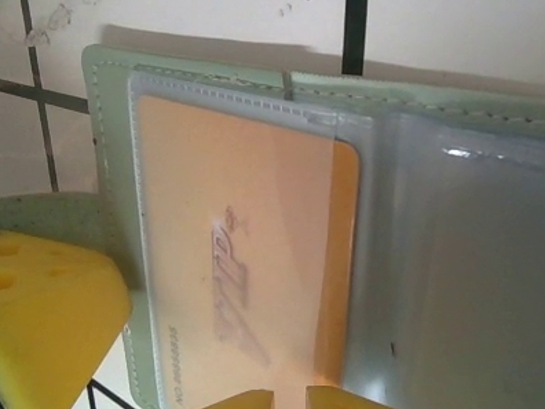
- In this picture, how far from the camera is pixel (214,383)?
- 0.13 meters
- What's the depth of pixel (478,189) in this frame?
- 0.07 meters
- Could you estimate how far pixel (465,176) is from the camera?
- 0.07 meters
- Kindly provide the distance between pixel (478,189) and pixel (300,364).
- 0.05 meters
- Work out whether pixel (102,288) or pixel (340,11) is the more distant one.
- pixel (102,288)
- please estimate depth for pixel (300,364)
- 0.11 meters
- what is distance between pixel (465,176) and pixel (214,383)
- 0.08 meters
